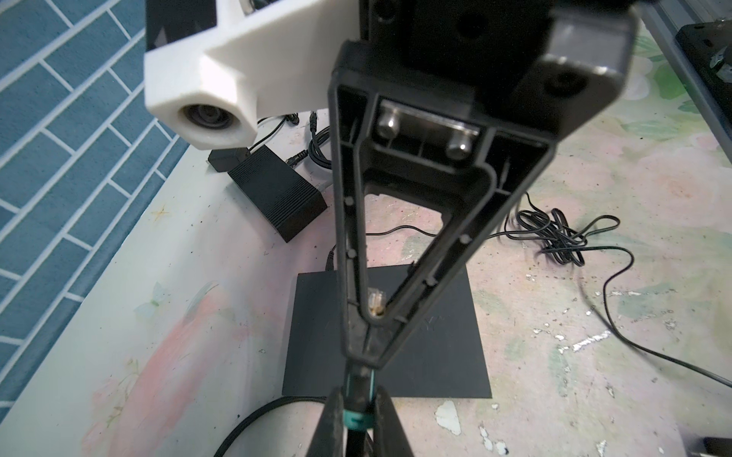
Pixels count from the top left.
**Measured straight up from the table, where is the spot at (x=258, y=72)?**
20.3 cm

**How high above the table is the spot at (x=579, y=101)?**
20.4 cm

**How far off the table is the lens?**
24.3 cm

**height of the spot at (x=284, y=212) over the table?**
2.7 cm

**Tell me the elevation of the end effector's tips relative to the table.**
13.9 cm

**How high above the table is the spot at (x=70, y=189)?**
7.2 cm

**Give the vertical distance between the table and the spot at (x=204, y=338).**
0.0 cm

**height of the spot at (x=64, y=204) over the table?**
6.7 cm

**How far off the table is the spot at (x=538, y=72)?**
21.0 cm

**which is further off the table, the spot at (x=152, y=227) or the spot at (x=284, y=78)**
The spot at (x=284, y=78)

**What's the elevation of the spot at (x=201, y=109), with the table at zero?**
20.2 cm

